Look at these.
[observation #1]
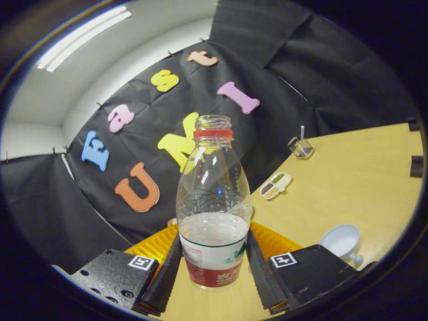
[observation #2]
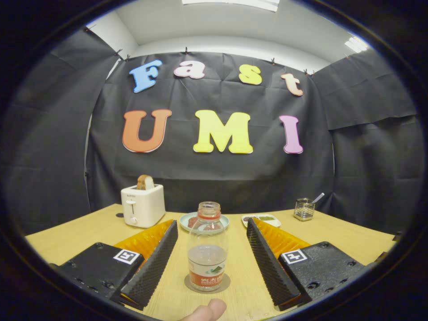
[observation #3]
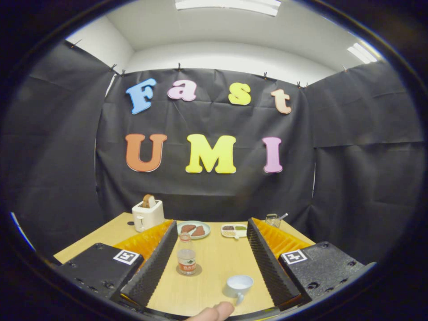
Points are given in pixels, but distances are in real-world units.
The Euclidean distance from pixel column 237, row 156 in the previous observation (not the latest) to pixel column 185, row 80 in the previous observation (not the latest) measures 678 mm.
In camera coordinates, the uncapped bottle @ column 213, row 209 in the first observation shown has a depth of 92 mm.
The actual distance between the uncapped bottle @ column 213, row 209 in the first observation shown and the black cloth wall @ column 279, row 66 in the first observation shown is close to 1183 mm.
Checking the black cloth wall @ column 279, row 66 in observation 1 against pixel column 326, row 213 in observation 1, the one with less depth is pixel column 326, row 213 in observation 1.
